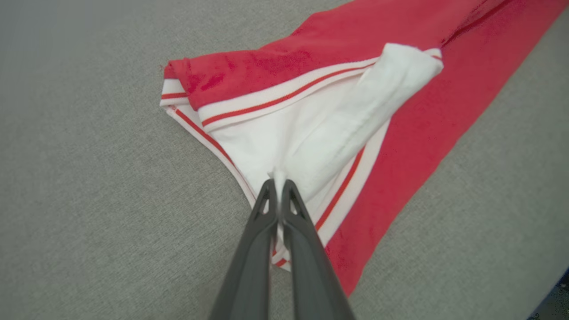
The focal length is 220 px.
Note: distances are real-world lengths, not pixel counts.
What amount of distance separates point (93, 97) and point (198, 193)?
0.152 m

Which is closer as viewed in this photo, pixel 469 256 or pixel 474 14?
pixel 469 256

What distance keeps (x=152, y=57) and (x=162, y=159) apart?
115 millimetres

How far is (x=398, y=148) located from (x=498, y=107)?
0.100m

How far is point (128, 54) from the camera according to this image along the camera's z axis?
0.702 feet

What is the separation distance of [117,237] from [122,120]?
9.8 cm

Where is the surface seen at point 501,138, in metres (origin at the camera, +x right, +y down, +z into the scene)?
(0.169, -0.024, 0.163)

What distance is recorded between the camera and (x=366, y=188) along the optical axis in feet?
0.487

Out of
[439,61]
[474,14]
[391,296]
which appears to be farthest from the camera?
[474,14]

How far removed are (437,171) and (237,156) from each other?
144 mm

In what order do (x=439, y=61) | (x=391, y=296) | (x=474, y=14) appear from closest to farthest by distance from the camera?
(x=391, y=296), (x=439, y=61), (x=474, y=14)

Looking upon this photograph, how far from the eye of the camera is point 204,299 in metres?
0.134

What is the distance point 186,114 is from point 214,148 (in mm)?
37

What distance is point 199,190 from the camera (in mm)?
155

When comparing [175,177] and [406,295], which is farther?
[175,177]

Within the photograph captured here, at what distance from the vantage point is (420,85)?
15.5cm

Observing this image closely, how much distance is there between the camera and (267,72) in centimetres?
16.8

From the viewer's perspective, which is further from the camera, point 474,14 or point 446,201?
point 474,14

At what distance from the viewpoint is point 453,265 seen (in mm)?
139

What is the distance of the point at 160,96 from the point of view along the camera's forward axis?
0.186 meters

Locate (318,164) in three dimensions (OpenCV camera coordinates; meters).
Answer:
(0.021, -0.003, 0.136)

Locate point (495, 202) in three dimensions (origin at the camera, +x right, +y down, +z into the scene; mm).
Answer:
(152, 24, 150)

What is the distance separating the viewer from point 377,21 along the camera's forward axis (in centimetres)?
18.5
